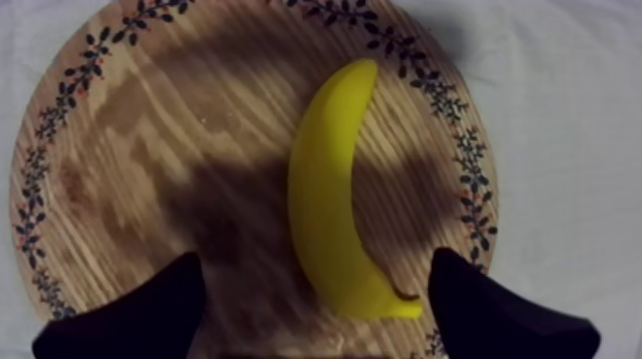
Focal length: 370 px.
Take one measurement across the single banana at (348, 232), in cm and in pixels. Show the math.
Physical size ≈ 12.5 cm
Endpoints: (322, 86), (365, 319)
Apparent size = √((365 - 322)² + (319 - 86)²) = 237 px
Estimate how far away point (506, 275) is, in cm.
22.7
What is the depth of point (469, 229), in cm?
21.0
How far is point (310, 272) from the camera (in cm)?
18.3
